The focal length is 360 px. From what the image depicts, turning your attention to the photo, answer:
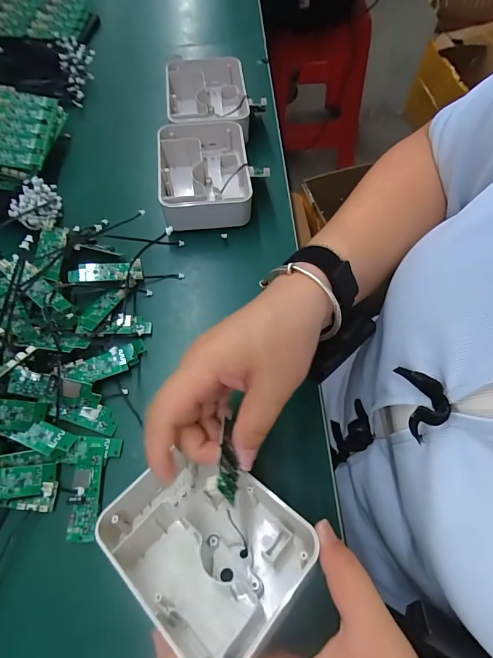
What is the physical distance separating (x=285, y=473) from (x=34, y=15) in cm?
74.9

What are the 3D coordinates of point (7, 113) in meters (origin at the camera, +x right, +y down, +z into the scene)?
(-0.277, -0.250, 0.422)

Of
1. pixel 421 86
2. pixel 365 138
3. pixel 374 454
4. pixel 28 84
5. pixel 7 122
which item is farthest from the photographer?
pixel 365 138

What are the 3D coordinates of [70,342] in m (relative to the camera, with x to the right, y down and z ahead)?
(-0.159, 0.012, 0.328)

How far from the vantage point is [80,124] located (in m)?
0.50

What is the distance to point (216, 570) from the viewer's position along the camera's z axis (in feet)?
0.82

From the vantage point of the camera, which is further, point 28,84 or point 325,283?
point 28,84

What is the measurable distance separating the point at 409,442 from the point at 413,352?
5.9 cm

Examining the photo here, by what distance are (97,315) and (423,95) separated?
1522 millimetres

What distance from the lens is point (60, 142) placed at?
1.548 ft

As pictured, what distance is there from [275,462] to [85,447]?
0.16 metres

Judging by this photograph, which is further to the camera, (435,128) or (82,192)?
(82,192)

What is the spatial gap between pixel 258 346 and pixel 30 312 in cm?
23.7

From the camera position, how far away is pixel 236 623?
0.23m

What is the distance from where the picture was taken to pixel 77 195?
0.50 metres

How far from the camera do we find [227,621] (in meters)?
0.23

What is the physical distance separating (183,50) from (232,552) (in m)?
0.67

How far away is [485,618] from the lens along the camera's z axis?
0.19 m

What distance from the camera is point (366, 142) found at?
1.53m

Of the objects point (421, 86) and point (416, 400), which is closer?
point (416, 400)

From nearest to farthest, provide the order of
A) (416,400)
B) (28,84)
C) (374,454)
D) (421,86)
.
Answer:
1. (416,400)
2. (374,454)
3. (28,84)
4. (421,86)

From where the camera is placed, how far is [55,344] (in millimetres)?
321

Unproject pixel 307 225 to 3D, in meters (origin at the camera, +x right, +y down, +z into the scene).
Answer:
(0.164, -0.275, 0.972)
